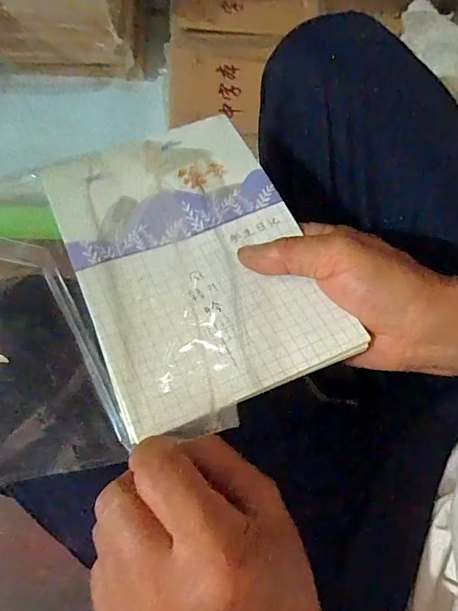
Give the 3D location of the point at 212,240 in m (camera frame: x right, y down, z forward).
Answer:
(-0.010, -0.041, 0.279)

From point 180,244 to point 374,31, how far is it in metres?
0.226

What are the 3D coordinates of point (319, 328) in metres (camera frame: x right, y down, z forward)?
(0.052, 0.013, 0.251)

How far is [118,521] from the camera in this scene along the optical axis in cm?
17.0

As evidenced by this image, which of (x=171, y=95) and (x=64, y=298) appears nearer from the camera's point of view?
(x=64, y=298)

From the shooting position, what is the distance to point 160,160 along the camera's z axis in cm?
30.1

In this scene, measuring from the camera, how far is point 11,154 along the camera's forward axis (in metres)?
0.635

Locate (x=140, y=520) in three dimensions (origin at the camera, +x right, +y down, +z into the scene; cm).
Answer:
(-3.3, 8.1, 16.7)

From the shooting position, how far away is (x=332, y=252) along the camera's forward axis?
24.4 cm

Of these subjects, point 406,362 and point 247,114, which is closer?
point 406,362

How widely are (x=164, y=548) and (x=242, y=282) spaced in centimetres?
14.9

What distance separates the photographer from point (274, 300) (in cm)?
26.0

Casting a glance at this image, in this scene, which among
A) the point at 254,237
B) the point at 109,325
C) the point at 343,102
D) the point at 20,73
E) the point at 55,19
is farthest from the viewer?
the point at 20,73

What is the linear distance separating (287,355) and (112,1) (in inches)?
19.76

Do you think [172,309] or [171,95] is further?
[171,95]

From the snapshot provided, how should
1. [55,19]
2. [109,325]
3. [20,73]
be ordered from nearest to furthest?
[109,325] < [55,19] < [20,73]

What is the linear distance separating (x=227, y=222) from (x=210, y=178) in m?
0.035

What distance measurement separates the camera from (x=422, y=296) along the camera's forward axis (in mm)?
238

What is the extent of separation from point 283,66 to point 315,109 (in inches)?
1.70

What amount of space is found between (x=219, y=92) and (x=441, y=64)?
0.267 metres

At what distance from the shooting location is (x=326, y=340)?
0.247 metres

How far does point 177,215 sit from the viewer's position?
0.284 meters

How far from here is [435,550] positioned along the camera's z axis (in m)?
0.255
